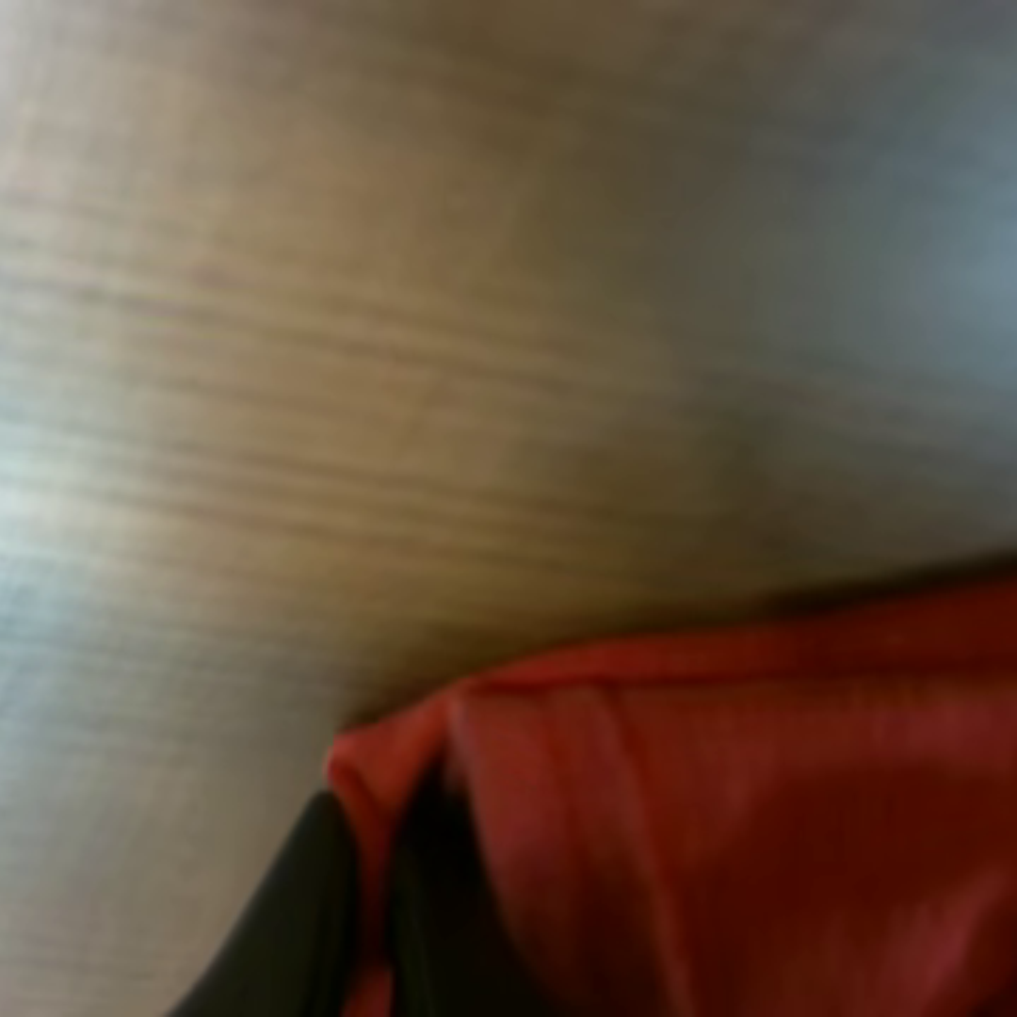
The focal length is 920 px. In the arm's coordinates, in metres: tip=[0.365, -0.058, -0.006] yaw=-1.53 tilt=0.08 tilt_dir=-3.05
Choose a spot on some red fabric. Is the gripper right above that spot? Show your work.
Red fabric: at (820, 815)
Where the gripper would land: (372, 793)
Offset right in the picture ≈ 0.045 m
Offset up in the picture ≈ 0.004 m
Picture right, in the arm's axes = (cos(yaw), sin(yaw)) = (cos(-1.53), sin(-1.53)) = (0.041, -0.999)
Picture up, in the arm's axes = (-sin(yaw), cos(yaw)) = (0.999, 0.041)
Move = offset right * picture right + offset up * picture up = 0.045 * (0.041, -0.999) + 0.004 * (0.999, 0.041) = (0.006, -0.045) m
Target = tip + move = (0.365, -0.058) + (0.006, -0.045) = (0.371, -0.103) m
Length of the move = sqrt(0.006^2 + (-0.045)^2) = 0.045 m
Lined up (within 0.02 m)? 0.045 >= 0.02, so no
